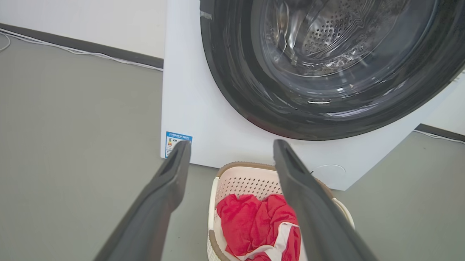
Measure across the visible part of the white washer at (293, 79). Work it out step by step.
Physical size: about 58.9 cm
Opposite edges: (163, 79), (460, 79)
Size in pixels = 460 - 163 = 297 px
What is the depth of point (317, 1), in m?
0.361
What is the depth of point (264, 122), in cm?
45.6
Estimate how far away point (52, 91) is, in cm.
70.8
